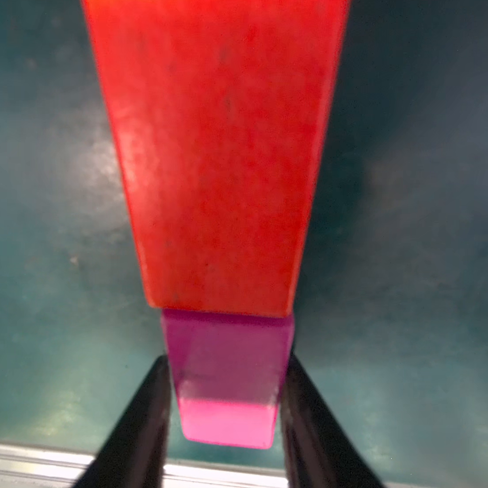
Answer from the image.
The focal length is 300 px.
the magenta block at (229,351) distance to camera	0.075 m
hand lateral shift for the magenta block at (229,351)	right by 0.002 m
